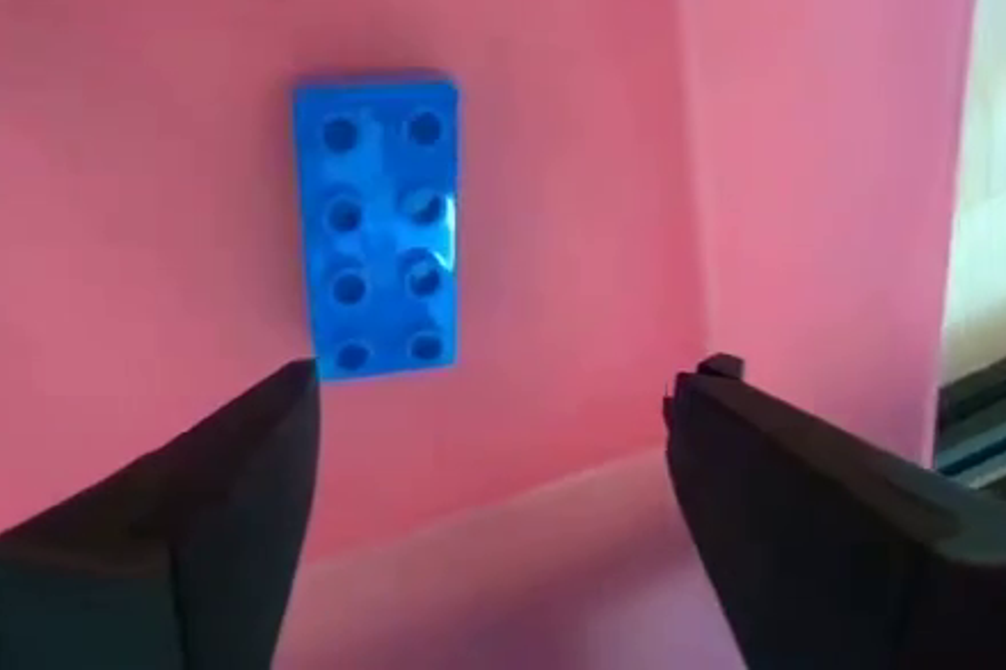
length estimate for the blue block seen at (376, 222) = 2.6 inches
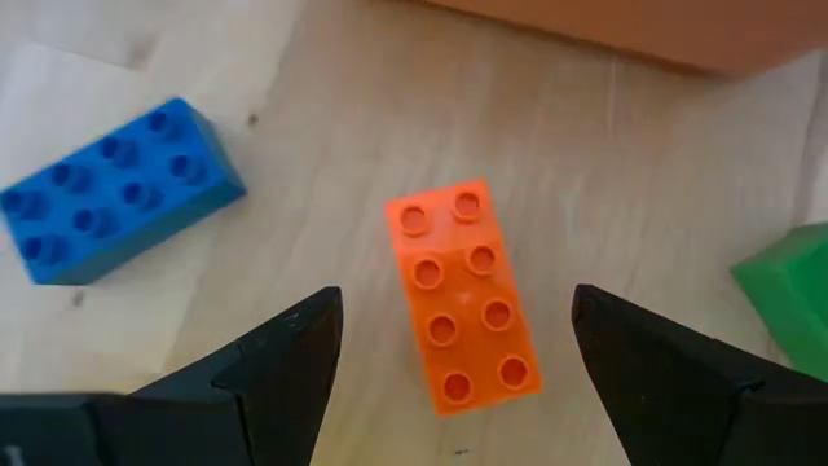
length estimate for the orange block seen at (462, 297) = 2.4 inches
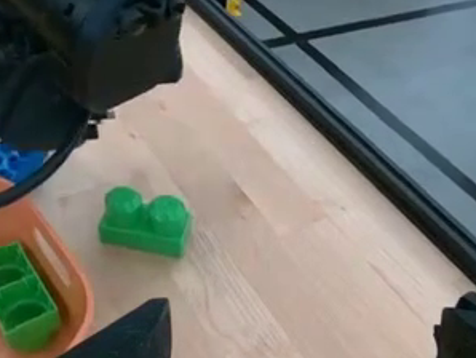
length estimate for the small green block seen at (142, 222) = 2.5 inches
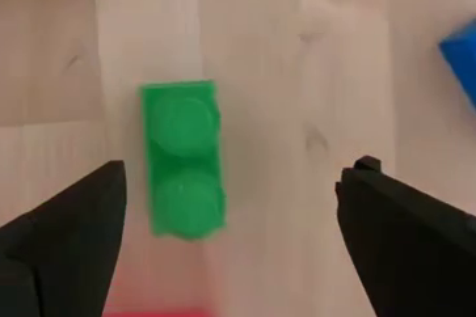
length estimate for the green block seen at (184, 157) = 2.3 inches
